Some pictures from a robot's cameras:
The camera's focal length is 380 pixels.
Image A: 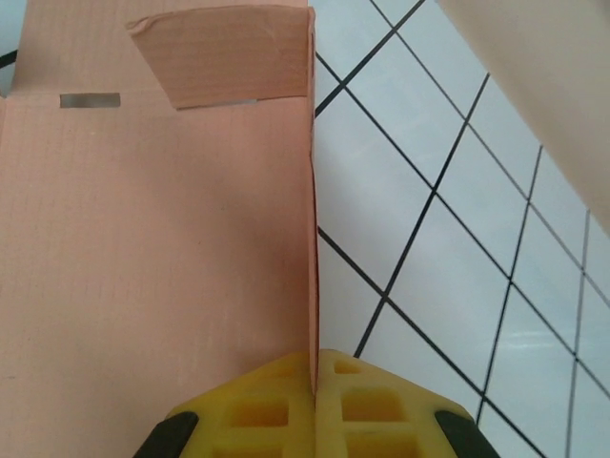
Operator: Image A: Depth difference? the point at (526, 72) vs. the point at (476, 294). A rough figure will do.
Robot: Around 13 centimetres.
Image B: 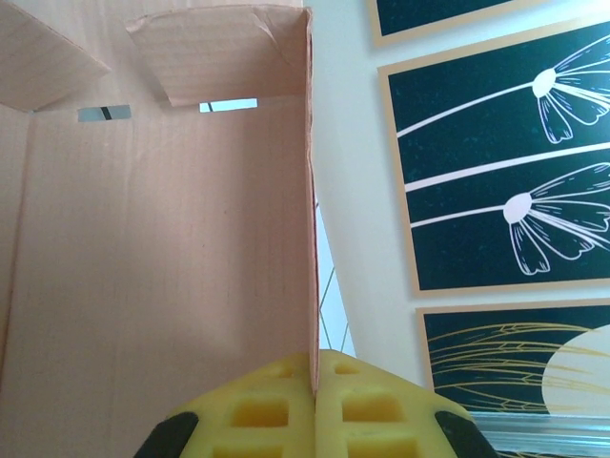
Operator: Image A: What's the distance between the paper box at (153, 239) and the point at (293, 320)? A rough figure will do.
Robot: Around 5 centimetres.
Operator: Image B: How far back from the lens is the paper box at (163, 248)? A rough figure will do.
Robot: Around 14 centimetres.
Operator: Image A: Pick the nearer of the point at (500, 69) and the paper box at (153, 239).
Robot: The paper box at (153, 239).
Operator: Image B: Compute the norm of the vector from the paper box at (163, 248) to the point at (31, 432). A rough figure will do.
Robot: Around 8 centimetres.
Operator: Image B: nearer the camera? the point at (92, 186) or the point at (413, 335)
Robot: The point at (92, 186).
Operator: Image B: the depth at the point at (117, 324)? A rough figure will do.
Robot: Around 14 centimetres.
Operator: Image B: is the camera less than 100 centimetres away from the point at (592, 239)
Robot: Yep.
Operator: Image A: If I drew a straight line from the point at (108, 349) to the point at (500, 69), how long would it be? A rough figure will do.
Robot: Around 44 centimetres.
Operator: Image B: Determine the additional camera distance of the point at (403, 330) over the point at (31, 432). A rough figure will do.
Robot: Around 47 centimetres.
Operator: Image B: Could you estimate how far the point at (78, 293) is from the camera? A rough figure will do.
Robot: Around 14 centimetres.
